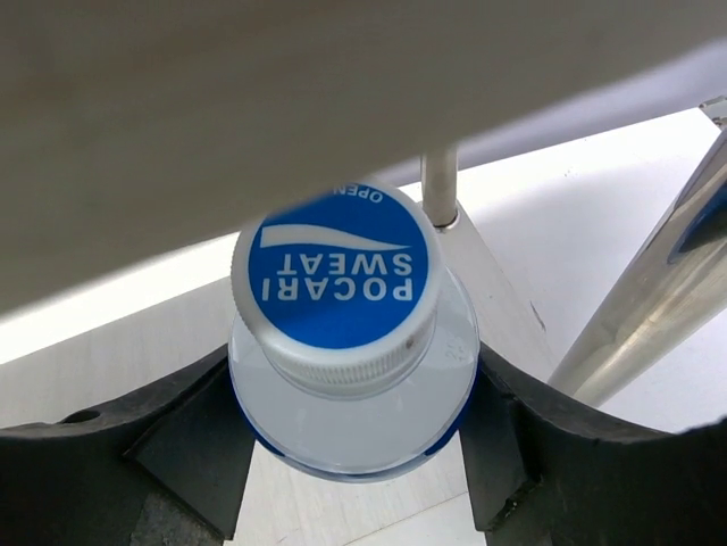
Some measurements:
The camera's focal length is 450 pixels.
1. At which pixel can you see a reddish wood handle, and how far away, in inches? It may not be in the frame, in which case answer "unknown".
unknown
2. Give a pixel on the Pocari Sweat bottle, and its distance along the optical axis in inches. It may not be in the frame, in which case answer "unknown".
column 335, row 286, 3 inches
